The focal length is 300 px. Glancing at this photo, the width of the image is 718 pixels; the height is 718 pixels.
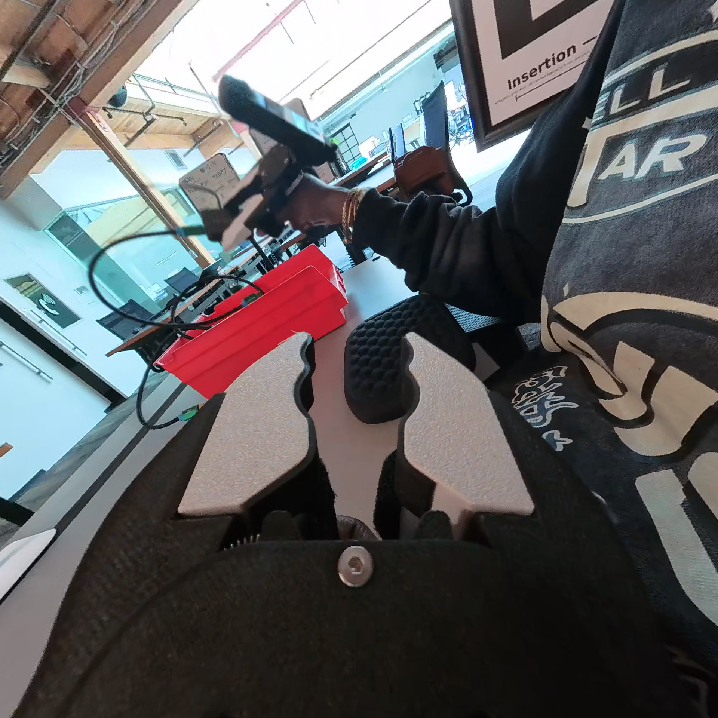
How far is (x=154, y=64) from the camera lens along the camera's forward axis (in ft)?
14.101

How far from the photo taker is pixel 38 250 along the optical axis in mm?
4302

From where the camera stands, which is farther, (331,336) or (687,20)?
(331,336)

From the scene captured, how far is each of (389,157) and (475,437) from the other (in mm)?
3193

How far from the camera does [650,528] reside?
10.6 centimetres

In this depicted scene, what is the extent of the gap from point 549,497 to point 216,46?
261.82 inches

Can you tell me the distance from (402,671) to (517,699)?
0.046ft

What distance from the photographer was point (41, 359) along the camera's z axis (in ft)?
12.786

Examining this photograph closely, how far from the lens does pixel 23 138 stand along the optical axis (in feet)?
12.149

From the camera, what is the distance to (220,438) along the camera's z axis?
78mm

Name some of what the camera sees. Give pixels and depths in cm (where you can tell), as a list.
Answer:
- grey table [349, 466]: 23.8 cm
- black chair armrest [380, 373]: 28.4 cm
- red bin [264, 322]: 43.6 cm
- cable [93, 268]

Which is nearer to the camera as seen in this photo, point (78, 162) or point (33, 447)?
point (33, 447)

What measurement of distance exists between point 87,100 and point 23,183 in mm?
1600

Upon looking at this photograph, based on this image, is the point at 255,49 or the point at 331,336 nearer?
the point at 331,336

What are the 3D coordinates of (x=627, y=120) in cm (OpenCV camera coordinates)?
(12.5, -11.1, 14.0)

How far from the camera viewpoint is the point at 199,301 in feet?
8.766

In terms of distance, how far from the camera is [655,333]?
0.362 feet

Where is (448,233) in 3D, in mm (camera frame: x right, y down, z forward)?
(95, -134, 320)
